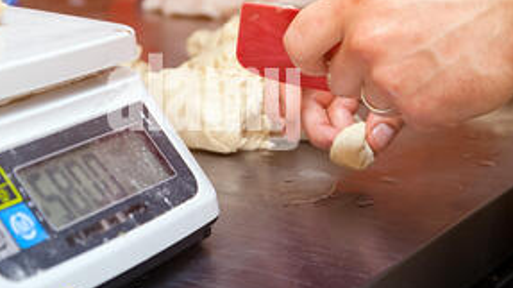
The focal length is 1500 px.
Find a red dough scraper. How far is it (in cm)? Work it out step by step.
Position in the image: (270, 43)
Opposite edges: (243, 4), (302, 86)
Span in pixels = √((302 − 243)² + (86 − 4)²) = 101 px
Actual span ≈ 7.9 cm
Distance from the camera = focal length × actual span / span in pixels = 1500 × 7.9 / 101 = 117.3 cm
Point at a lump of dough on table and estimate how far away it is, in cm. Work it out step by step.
Position in the image: (213, 95)
Opposite edges: (186, 42), (256, 149)
Span in pixels = √((256 − 186)² + (149 − 42)²) = 128 px
Actual span ≈ 11.3 cm
Distance from the camera = focal length × actual span / span in pixels = 1500 × 11.3 / 128 = 132.4 cm
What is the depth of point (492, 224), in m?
1.25
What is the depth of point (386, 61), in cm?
108.5
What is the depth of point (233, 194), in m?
1.23
